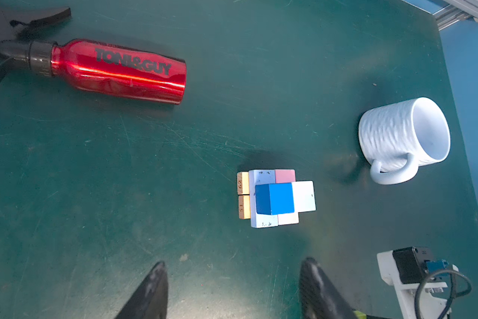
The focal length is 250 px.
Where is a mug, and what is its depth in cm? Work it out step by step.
Position in the image: (402, 130)
Opposite edges: (395, 103), (414, 175)
Span in pixels = √((414 − 395)² + (175 − 103)²) = 74 px
Actual span ≈ 10.0 cm
Depth = focal length × actual span / span in pixels = 250 × 10.0 / 74 = 33.8 cm
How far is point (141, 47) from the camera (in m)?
0.293
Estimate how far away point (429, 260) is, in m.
0.263
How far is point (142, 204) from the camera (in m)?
0.259
